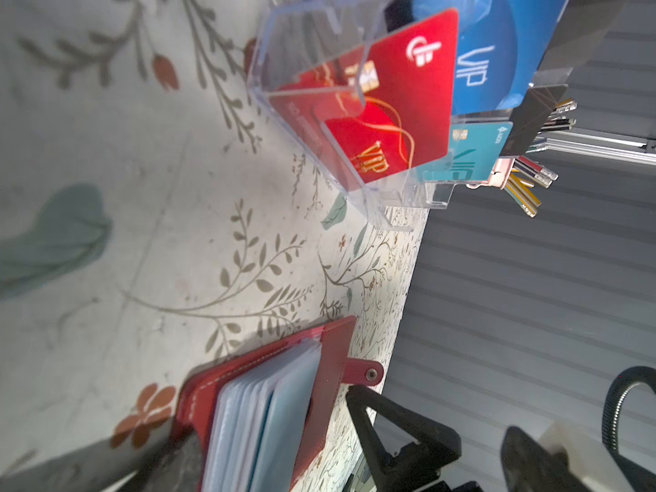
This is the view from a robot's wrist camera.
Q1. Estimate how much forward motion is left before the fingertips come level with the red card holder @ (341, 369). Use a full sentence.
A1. The gripper's remaining advance to be level with the red card holder @ (341, 369) is 114 mm.

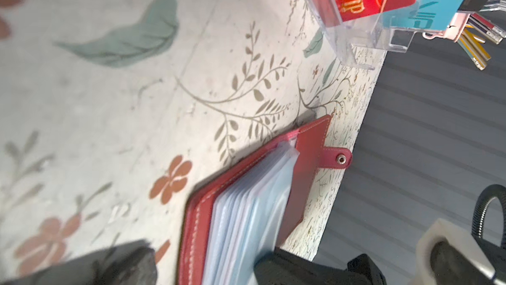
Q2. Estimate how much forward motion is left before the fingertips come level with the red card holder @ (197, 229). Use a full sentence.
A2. The gripper's remaining advance to be level with the red card holder @ (197, 229) is 18 mm.

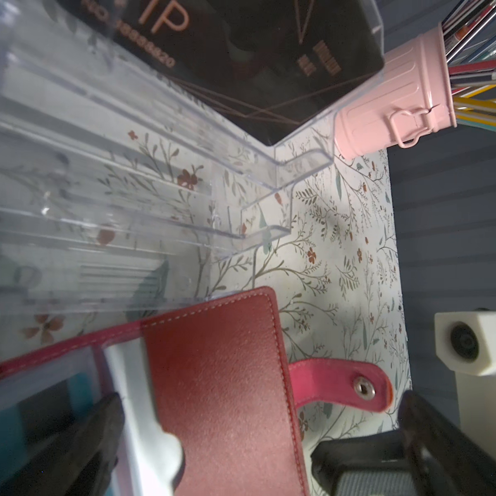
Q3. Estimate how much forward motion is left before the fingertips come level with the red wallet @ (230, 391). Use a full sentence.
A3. The gripper's remaining advance to be level with the red wallet @ (230, 391) is 18 mm.

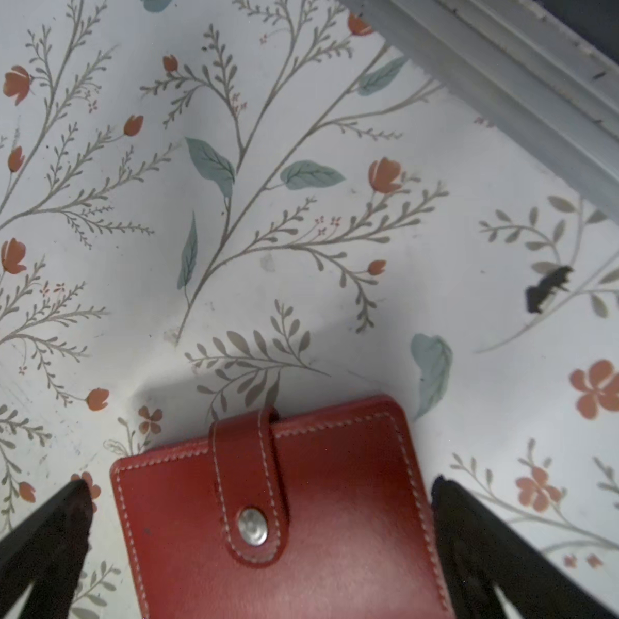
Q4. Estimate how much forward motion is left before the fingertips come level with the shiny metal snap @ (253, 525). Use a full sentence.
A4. The gripper's remaining advance to be level with the shiny metal snap @ (253, 525) is 7 mm.

